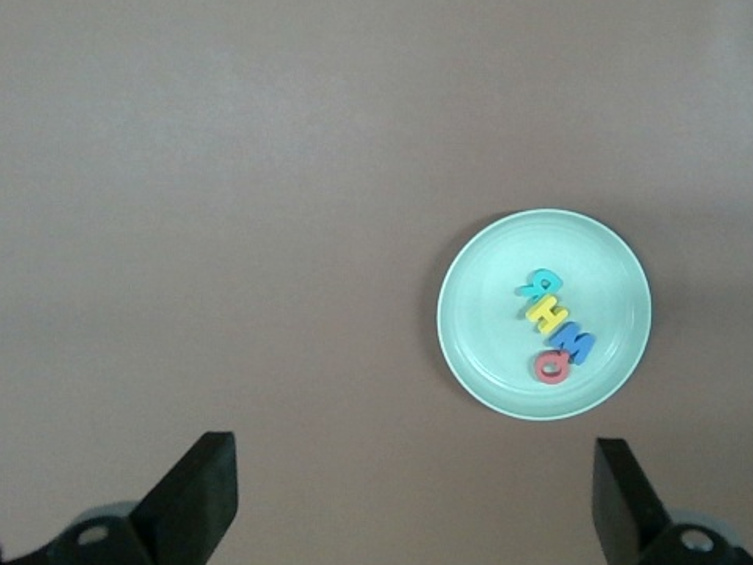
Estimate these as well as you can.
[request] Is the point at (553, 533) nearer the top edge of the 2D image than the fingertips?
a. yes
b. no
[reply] b
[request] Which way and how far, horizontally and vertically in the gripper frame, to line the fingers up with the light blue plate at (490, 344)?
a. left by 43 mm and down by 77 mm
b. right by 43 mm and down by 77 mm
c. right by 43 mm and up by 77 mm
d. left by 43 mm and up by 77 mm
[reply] b
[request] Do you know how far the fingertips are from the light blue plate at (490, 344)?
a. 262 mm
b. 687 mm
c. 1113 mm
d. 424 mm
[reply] d
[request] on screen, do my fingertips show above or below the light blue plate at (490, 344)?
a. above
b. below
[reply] b
